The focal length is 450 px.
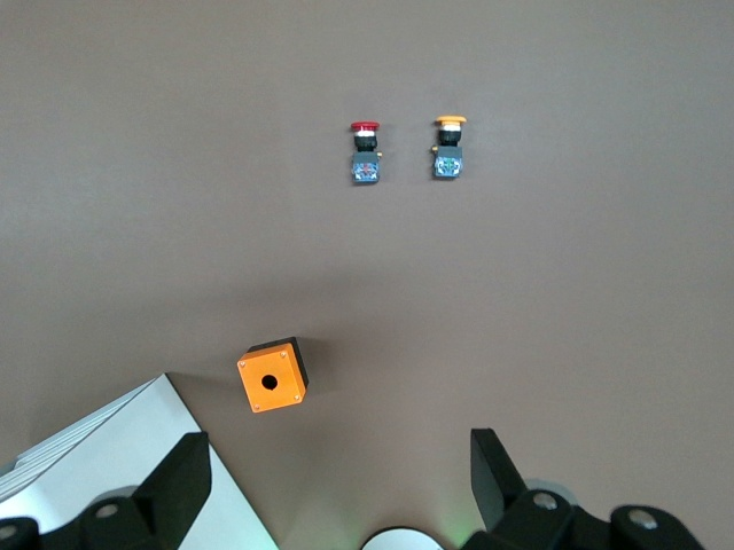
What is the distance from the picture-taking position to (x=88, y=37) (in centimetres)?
59.0

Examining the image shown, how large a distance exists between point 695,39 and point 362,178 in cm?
46.2

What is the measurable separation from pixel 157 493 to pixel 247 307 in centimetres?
55.1

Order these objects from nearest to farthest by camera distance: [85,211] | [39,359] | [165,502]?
[165,502]
[85,211]
[39,359]

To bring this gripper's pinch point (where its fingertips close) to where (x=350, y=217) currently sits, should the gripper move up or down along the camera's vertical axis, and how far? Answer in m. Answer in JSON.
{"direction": "up", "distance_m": 0.143}

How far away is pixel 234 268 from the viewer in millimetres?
640

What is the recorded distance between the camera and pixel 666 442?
666 millimetres

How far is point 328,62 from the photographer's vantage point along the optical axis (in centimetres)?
58.7

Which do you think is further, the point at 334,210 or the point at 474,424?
the point at 474,424

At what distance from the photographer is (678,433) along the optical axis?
663 millimetres

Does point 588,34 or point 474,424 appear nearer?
point 588,34

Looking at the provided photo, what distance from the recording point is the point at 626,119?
0.586 m

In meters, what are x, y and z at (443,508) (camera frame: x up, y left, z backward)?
(-0.366, -0.117, -0.697)

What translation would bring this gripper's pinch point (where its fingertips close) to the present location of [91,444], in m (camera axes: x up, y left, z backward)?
(-0.122, 0.291, -0.313)

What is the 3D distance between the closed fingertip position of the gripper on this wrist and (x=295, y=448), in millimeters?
572

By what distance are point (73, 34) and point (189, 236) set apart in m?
0.305

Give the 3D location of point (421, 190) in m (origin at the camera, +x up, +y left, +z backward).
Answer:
(0.119, -0.072, -0.613)

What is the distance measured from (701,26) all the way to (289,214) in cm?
58.7

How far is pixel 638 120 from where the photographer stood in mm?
586

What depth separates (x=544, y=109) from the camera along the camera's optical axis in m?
0.588

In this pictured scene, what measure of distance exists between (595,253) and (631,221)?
64 mm

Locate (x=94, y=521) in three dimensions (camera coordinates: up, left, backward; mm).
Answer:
(-56, 62, -100)

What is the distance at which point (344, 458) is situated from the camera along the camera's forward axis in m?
0.687

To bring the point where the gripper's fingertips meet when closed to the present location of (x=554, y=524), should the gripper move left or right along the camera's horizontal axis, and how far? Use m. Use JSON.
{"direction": "right", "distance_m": 0.051}

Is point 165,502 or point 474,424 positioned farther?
point 474,424

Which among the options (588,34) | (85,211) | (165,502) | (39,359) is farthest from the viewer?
(39,359)

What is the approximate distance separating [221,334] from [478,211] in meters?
0.412
